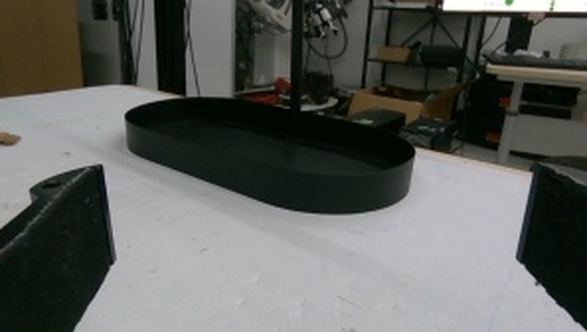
Point (530,99) sits 245 cm from the camera.
The distance from the camera to point (28,54) comes out to 192 cm.
For point (463,129) versus point (309,129), the deeper object is point (463,129).
From the lens, point (493,301) is about 22 cm away.
The range from the camera to point (516,50) is 159 cm.
The scene depth at point (251,91) is 325 cm.
